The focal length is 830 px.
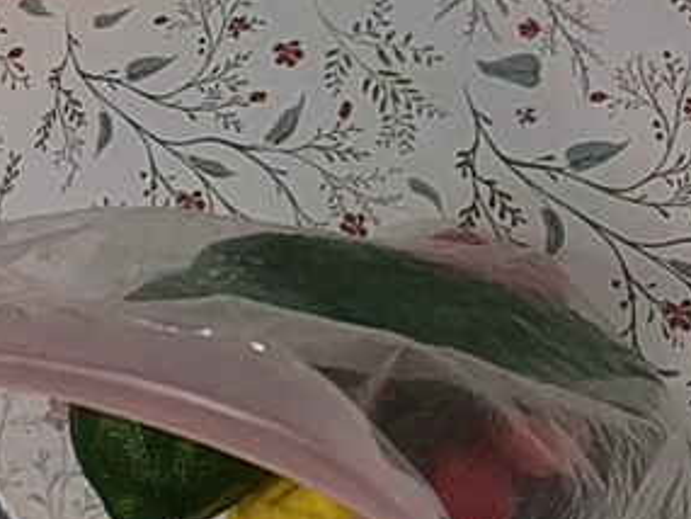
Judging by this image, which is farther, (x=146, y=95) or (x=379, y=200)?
(x=146, y=95)

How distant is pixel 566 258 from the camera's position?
0.38m

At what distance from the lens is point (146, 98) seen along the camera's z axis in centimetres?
44.7

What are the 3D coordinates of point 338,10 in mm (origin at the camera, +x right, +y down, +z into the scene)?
(-5, -134, 435)

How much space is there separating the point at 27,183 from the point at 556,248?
29.2 centimetres

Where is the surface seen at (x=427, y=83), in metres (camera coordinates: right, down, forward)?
(0.042, -0.090, 0.415)

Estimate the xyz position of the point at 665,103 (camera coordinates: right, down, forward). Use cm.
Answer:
(16.0, -7.7, 38.8)

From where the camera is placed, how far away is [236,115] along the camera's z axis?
433 mm

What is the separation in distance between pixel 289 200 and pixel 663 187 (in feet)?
0.61

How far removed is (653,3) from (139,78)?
0.942 ft

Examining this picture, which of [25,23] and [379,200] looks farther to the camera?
[25,23]

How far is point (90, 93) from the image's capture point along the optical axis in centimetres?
45.5

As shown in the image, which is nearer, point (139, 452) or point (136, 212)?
point (139, 452)

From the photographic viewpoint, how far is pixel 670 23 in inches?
15.59

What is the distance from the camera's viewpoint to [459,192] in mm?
400

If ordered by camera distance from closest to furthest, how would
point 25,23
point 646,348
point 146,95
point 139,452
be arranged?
point 139,452 < point 646,348 < point 146,95 < point 25,23

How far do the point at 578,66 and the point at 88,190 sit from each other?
27.1cm

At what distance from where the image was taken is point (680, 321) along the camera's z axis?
365 mm

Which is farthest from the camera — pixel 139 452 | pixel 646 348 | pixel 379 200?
pixel 379 200

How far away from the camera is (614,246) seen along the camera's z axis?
379mm

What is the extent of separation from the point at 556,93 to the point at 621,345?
13.2 centimetres

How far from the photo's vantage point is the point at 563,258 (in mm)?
383

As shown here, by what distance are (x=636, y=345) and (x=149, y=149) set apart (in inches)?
10.66
